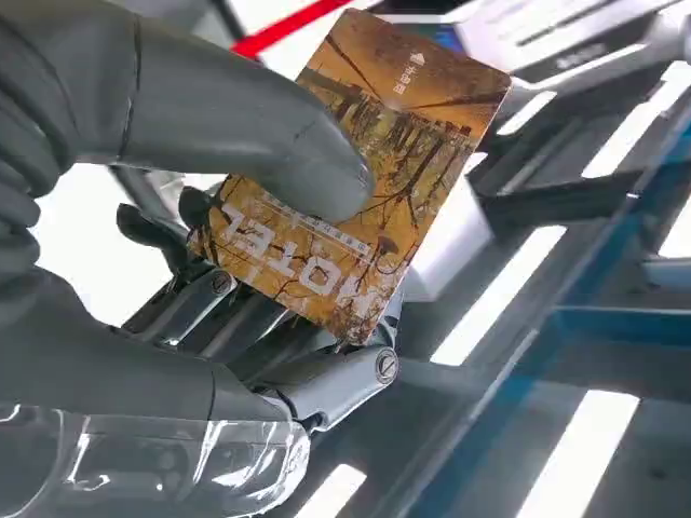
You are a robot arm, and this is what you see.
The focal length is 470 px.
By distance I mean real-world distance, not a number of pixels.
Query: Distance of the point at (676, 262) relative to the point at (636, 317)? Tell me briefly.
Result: Around 1 ft.
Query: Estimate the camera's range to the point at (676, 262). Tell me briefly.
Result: Around 7 ft.
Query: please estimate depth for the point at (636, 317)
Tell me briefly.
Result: Close to 7 ft.
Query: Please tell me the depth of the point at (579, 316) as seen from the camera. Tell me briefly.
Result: Approximately 8 ft.
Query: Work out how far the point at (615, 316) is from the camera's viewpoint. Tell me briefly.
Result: Close to 7 ft.
